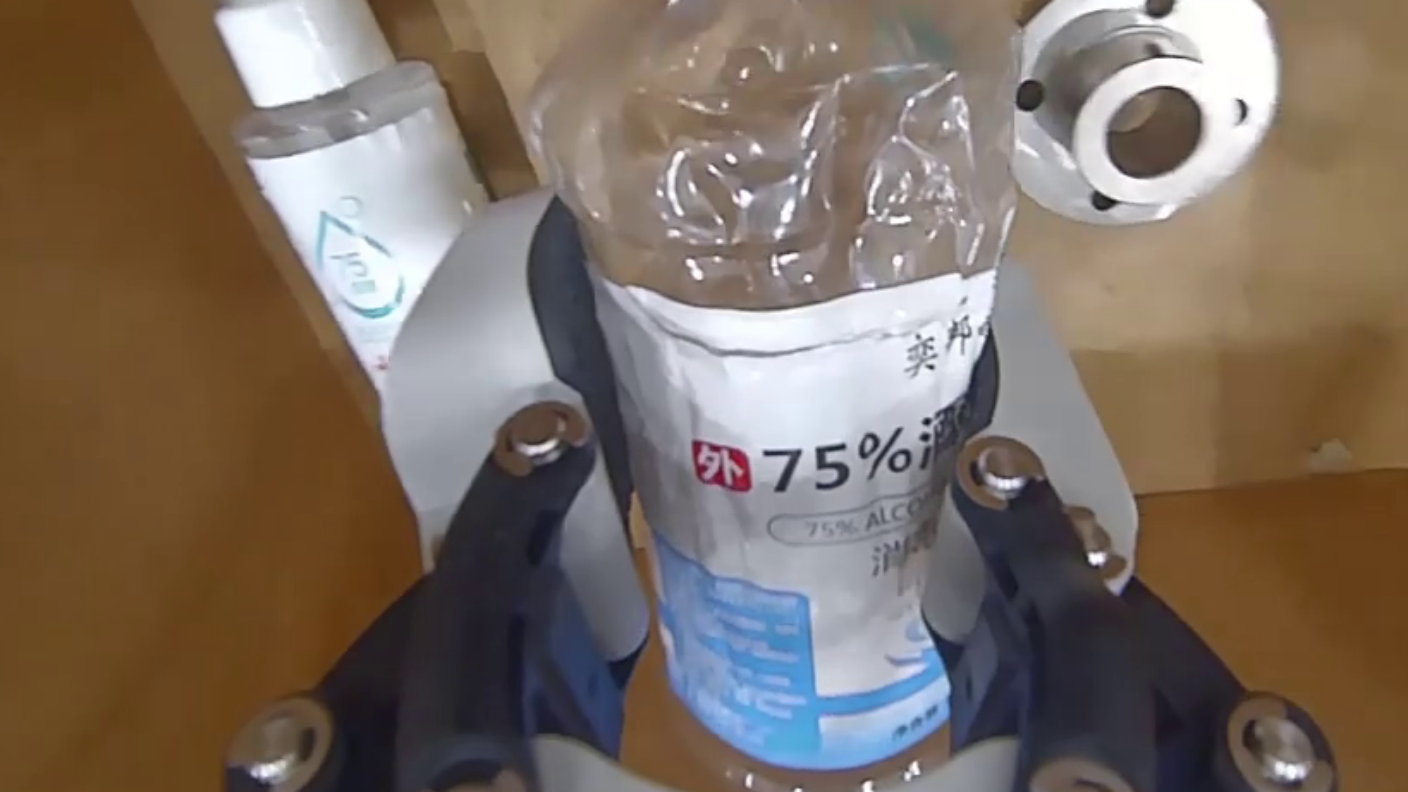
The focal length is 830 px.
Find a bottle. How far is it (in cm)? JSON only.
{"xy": [772, 136], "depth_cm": 8.3}
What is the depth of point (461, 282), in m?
0.102
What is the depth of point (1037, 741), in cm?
6.3
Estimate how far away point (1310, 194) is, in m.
0.181
